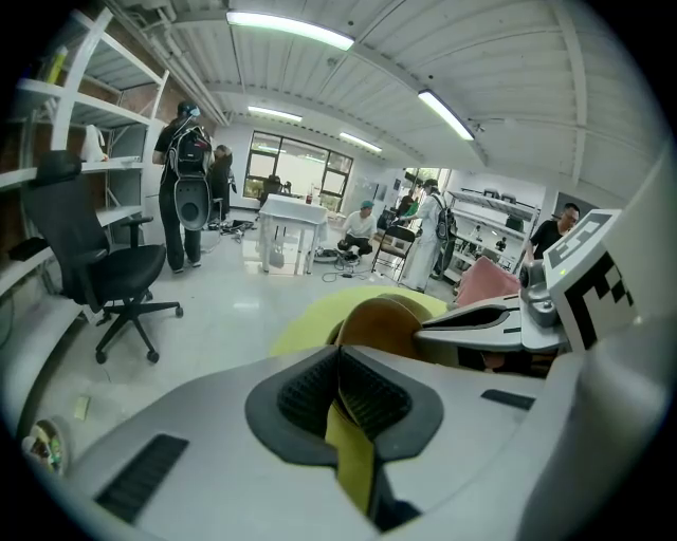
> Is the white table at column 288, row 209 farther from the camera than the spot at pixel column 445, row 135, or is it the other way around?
Between the spot at pixel column 445, row 135 and the white table at column 288, row 209, the one that lies farther from the camera is the spot at pixel column 445, row 135.
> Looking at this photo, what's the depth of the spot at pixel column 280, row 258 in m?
From the lens, the spot at pixel column 280, row 258 is about 2.13 m away.
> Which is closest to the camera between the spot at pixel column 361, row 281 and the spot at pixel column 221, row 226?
Looking at the spot at pixel column 361, row 281 and the spot at pixel column 221, row 226, what sits nearer the lens is the spot at pixel column 361, row 281.
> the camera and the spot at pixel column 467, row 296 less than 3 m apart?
yes
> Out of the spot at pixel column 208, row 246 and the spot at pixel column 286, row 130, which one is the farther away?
Checking the spot at pixel column 208, row 246 against the spot at pixel column 286, row 130, the farther from the camera turns out to be the spot at pixel column 286, row 130.
